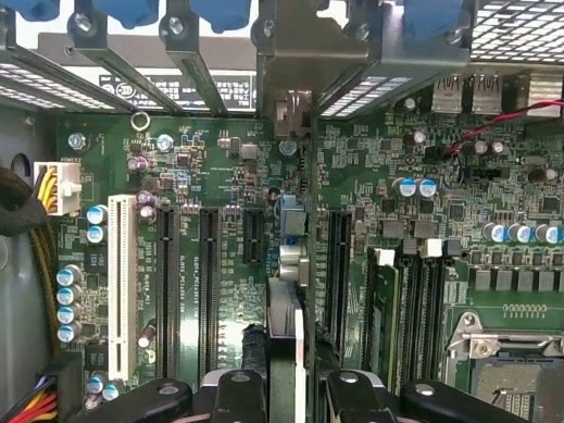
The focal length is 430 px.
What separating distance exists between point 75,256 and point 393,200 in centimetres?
15.6

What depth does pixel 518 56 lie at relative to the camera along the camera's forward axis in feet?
0.53

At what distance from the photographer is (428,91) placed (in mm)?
193

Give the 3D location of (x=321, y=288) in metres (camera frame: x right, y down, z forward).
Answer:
(0.019, 0.037, 0.210)

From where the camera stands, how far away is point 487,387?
219 mm

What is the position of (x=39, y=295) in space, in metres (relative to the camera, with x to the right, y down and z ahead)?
(-0.116, 0.040, 0.198)

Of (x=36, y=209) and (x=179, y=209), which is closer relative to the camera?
(x=36, y=209)

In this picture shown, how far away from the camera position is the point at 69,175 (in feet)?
0.61

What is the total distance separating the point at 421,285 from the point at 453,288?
0.057ft

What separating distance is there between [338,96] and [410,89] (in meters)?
0.02

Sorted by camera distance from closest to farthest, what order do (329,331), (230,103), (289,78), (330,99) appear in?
1. (289,78)
2. (330,99)
3. (230,103)
4. (329,331)

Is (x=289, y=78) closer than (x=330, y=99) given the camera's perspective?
Yes

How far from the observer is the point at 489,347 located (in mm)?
216

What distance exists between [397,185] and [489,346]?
93 mm

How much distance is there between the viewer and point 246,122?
20.2 centimetres

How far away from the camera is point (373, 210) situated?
20.9 cm

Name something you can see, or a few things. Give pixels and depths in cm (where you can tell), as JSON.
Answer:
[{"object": "gpu", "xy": [285, 324]}, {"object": "green motherboard", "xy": [208, 159], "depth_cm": 20.2}, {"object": "processor socket", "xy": [522, 359], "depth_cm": 21.9}]

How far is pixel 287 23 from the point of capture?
9.2 centimetres
